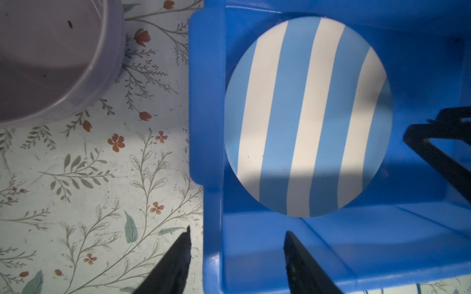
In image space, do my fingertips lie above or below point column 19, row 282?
Above.
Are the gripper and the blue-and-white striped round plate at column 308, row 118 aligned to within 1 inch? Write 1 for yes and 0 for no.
0
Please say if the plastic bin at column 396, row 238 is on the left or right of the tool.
Right.
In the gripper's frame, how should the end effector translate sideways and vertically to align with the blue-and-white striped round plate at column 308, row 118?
Right 8.5 centimeters; up 3.0 centimeters.
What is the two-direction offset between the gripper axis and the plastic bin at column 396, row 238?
Right 15.5 centimeters; down 5.6 centimeters.
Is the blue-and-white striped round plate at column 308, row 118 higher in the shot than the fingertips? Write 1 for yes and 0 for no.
1.
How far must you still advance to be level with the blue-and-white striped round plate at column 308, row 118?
12.1 centimeters.
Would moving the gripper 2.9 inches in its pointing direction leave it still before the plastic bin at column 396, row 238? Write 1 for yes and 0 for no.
0
